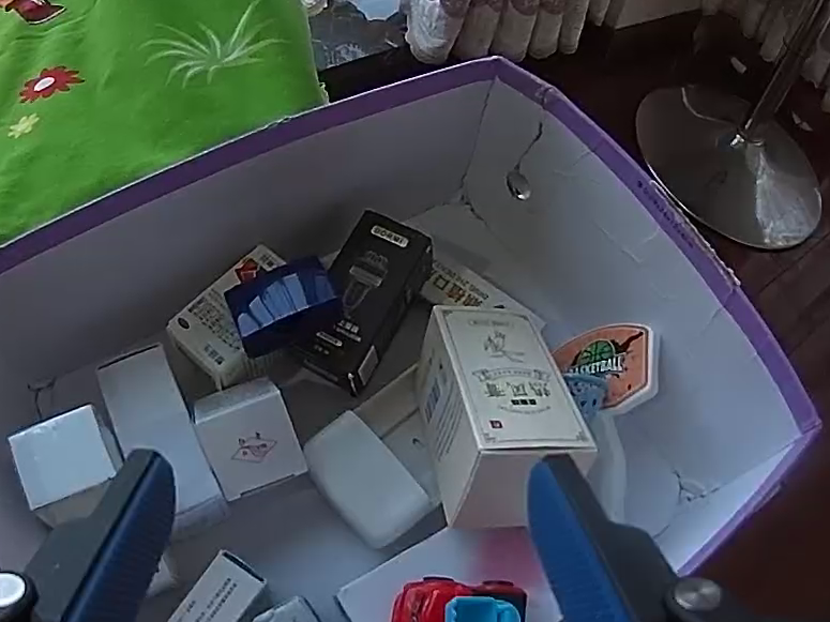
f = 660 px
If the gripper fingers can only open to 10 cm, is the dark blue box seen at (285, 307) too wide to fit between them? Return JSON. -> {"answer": false}
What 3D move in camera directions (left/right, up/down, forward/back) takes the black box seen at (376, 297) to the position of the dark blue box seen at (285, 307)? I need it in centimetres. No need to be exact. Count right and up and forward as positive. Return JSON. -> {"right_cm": -4, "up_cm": 0, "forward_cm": -3}
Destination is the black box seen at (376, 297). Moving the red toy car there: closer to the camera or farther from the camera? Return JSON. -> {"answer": "farther"}
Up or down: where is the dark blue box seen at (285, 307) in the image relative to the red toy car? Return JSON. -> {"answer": "up"}
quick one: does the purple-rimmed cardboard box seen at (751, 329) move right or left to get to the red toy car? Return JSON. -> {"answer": "left"}
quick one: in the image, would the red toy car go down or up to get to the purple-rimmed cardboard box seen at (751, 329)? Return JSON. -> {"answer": "up"}
